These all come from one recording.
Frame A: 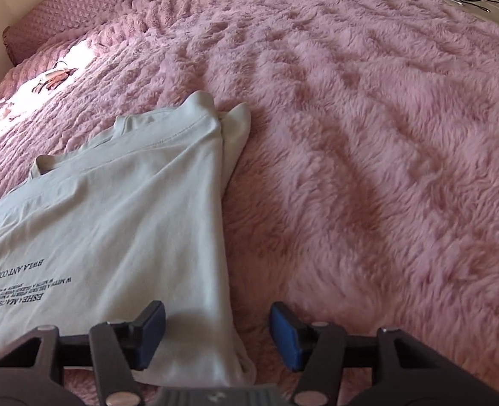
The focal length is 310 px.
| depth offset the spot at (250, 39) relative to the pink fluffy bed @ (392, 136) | 310 mm. |
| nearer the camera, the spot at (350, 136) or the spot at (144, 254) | The spot at (144, 254). |
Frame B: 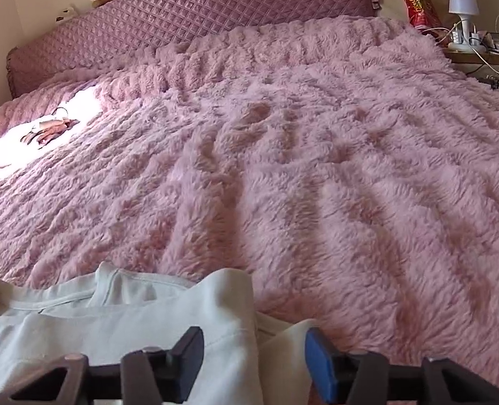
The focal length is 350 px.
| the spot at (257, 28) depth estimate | 1388 mm. |
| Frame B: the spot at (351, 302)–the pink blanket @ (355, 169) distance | 197 mm. |
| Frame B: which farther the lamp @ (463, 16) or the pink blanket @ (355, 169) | The lamp. |
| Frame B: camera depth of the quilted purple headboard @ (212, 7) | 1455 mm. |
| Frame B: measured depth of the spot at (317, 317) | 202 mm. |
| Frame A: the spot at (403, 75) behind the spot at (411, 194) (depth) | 89 mm. |
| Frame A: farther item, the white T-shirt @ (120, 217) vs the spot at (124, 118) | The spot at (124, 118). |
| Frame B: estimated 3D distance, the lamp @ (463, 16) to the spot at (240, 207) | 1068 mm. |
